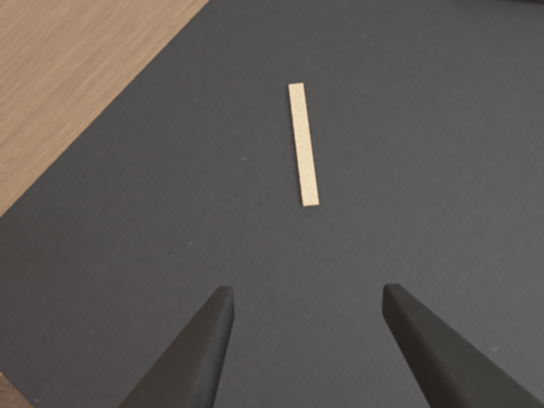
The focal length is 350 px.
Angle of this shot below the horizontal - 77°
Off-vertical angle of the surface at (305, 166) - 90°
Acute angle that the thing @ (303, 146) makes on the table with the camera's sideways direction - 84°
